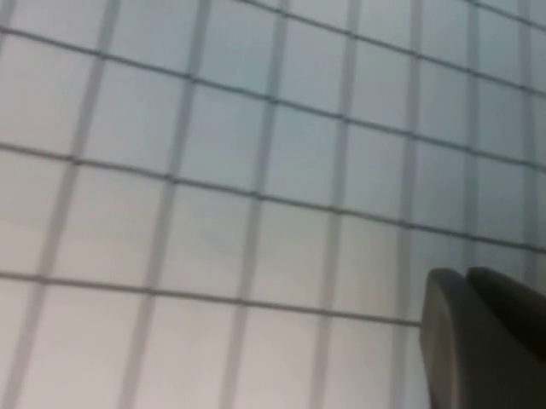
How far is the spot at pixel x=91, y=330 from the spot at pixel x=200, y=113 (cm)? ~10.4cm
How far is the spot at pixel x=31, y=169 from the spot at pixel x=366, y=273 (cm)? ~15.5cm
How far is the spot at pixel x=266, y=325 from the spot at pixel x=139, y=356 (cm)? ~5.5cm
Please tell me the depth of the spot at pixel x=31, y=169 as seen from the camera. Give it in cm. ~20.2cm
Which is closer to where the photo was taken from, the spot at pixel x=139, y=356 or the spot at pixel x=200, y=113? the spot at pixel x=139, y=356
